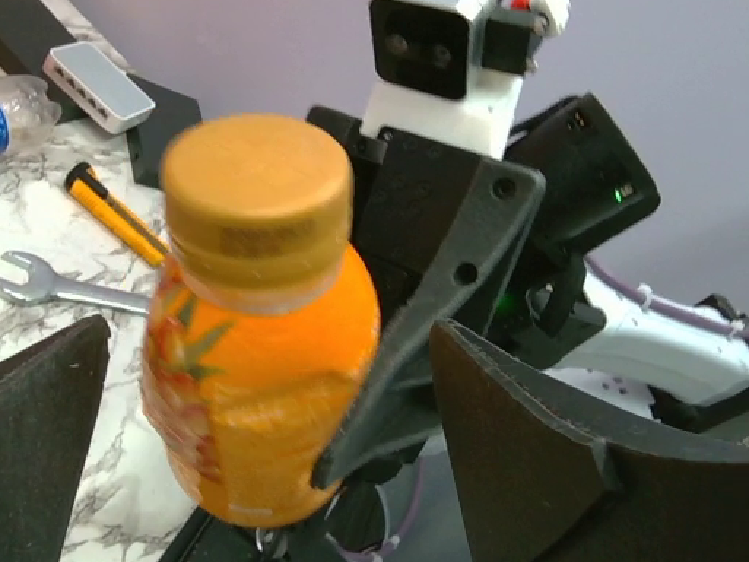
Teleop check — nudging the hand 30 centimeters forward, would it still be short of the wrench at pixel [44, 285]? Answer yes or no. Answer: No.
How far is the wrench at pixel [44, 285] displaced sideways from the gripper fingers? Answer: The left-right offset of the wrench at pixel [44, 285] with respect to the end effector is 19.7 centimeters left.
distance from fingertips to the bottle at pixel [264, 318]? Answer: Measured from the fingertips, the bottle at pixel [264, 318] is 2.6 centimeters away.
